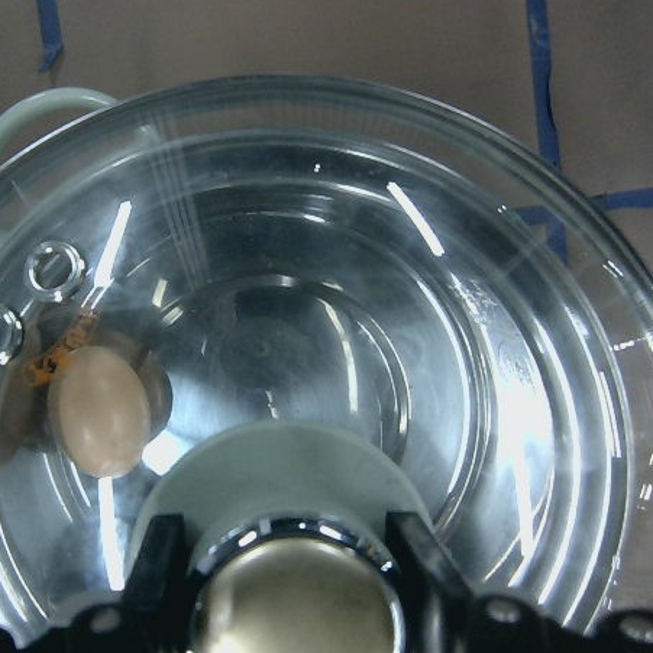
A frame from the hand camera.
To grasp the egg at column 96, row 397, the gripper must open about 4.3 centimetres.
